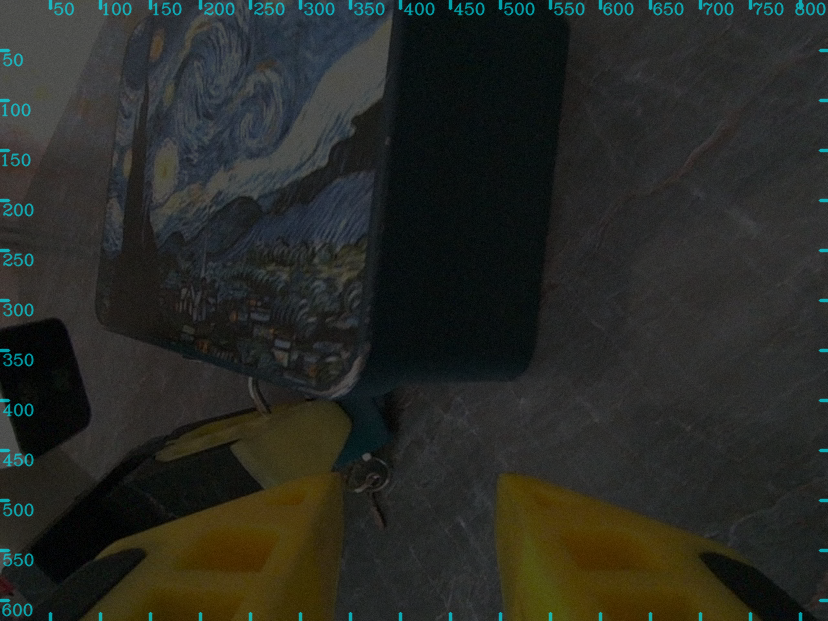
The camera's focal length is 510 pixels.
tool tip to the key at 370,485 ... 4 inches.
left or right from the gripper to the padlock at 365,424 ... Left.
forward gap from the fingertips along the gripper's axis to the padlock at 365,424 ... 3 inches.
